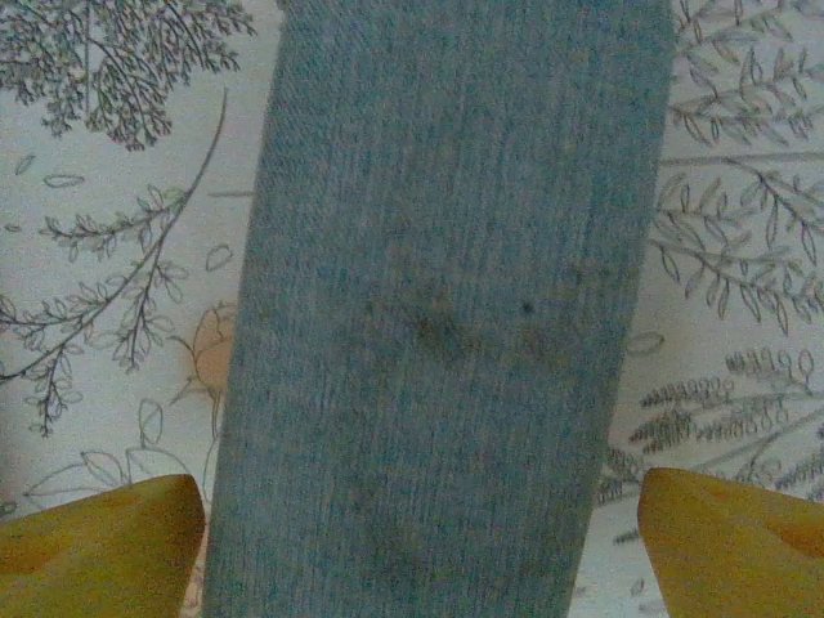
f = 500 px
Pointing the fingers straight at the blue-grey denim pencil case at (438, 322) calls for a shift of zero centimetres right and four centimetres up.
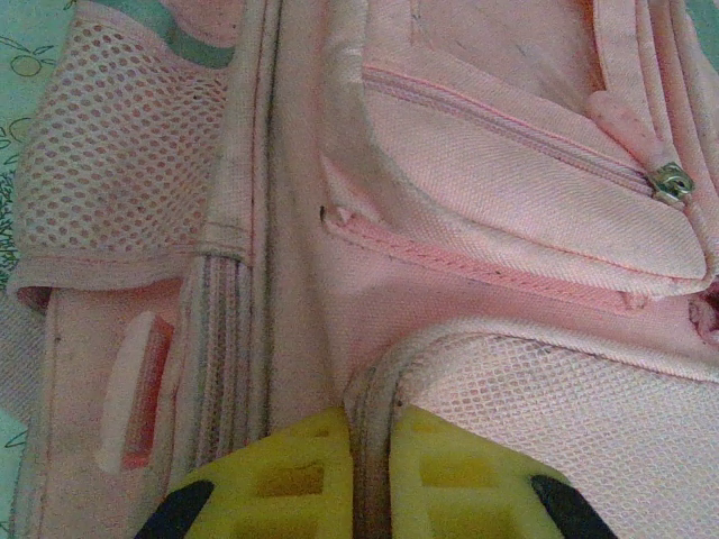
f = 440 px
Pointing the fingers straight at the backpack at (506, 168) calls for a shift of three centimetres right and five centimetres up.
